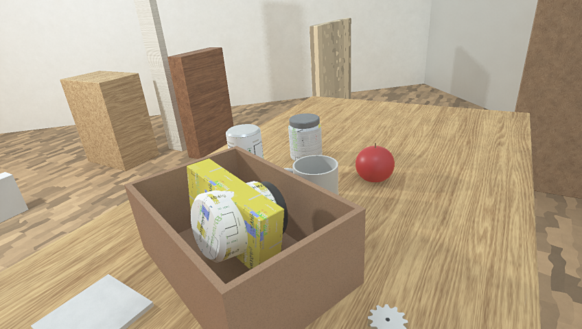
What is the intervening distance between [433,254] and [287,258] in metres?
0.269

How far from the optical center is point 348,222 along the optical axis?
41.8 centimetres

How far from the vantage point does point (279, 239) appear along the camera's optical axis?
44.7 cm

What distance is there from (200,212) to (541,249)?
5.416 feet

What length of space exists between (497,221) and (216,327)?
0.476 m

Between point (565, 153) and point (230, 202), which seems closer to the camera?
point (230, 202)

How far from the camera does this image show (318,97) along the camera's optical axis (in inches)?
53.37

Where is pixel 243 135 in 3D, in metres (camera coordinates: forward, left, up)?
(0.726, 0.096, 0.060)

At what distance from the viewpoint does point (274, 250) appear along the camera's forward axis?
448 millimetres

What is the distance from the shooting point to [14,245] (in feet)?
6.017

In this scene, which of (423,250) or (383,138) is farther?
(383,138)

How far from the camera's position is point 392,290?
469 mm

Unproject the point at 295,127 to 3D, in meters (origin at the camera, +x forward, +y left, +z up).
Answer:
(0.805, -0.010, 0.083)

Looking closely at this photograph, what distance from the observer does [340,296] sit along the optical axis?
0.455 meters

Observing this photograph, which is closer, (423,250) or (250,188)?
(250,188)

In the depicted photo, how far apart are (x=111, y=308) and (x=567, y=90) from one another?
81.19 inches

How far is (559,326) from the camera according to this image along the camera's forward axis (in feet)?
3.916
